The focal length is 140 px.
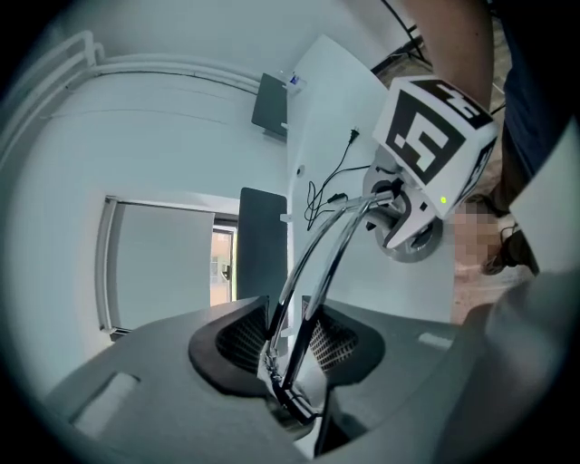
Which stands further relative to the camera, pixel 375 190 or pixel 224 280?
pixel 224 280

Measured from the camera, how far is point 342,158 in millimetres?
433

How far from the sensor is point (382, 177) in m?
0.145

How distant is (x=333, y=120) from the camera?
46.9cm

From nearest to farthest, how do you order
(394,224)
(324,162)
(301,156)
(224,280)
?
(394,224)
(324,162)
(301,156)
(224,280)

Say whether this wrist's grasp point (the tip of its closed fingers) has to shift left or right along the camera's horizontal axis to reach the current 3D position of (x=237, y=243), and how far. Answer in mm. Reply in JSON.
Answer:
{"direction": "left", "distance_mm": 215}

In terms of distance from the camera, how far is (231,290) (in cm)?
100.8

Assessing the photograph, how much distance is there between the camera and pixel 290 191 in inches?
28.30

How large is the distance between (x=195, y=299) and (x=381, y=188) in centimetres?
88.3

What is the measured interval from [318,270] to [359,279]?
0.169m

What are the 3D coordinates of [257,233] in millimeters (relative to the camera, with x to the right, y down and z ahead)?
(-136, 12, 583)

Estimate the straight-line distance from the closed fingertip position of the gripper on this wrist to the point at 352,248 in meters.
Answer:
0.325

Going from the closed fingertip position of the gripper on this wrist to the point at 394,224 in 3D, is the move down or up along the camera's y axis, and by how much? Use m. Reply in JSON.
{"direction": "up", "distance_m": 0.062}

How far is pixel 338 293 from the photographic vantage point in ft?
1.309

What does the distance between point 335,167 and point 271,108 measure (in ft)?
2.453

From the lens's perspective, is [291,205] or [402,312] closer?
[402,312]

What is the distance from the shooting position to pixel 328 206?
47.5cm

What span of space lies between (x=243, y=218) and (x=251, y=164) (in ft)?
1.234

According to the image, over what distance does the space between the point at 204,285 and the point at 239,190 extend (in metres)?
0.546

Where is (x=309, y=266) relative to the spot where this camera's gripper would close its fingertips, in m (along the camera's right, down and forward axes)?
(0.074, 0.093, 0.427)

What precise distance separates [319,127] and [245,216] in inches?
21.26

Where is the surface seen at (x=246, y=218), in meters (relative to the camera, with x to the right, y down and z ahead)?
(-0.180, -0.050, 0.567)

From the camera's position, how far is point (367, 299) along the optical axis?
315mm

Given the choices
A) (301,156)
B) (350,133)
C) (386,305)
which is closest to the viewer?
(386,305)

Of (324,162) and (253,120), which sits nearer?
(324,162)

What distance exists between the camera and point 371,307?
302mm

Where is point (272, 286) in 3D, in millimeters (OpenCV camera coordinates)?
(-73, 246, 570)
